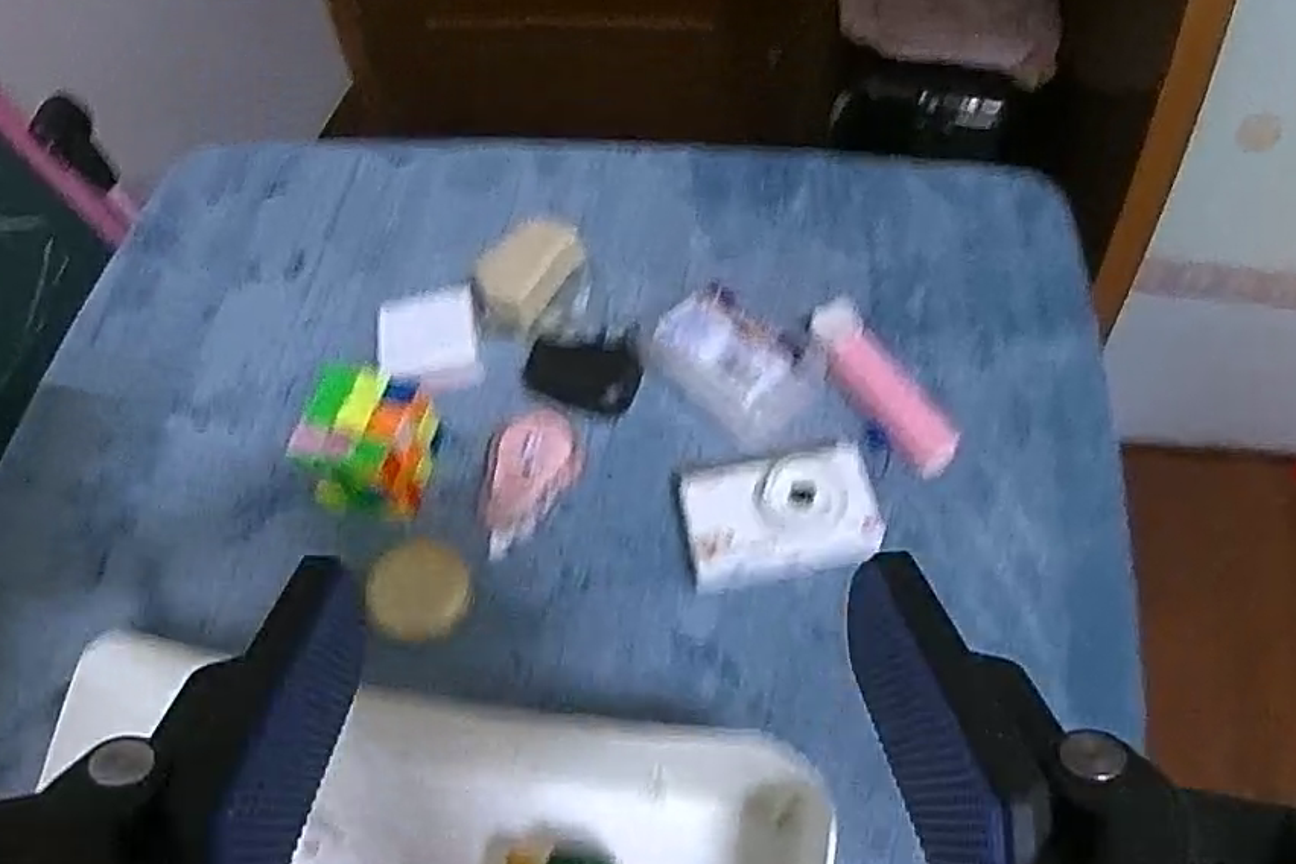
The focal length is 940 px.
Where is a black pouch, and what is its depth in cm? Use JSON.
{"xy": [583, 376], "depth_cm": 49.4}
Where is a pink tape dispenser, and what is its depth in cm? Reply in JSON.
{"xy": [530, 464], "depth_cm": 46.5}
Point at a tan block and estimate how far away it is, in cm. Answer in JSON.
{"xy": [533, 277], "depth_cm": 50.0}
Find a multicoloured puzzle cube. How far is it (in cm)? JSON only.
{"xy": [365, 437], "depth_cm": 44.3}
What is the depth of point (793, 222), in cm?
57.1
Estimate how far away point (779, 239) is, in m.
0.564
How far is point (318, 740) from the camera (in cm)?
9.8
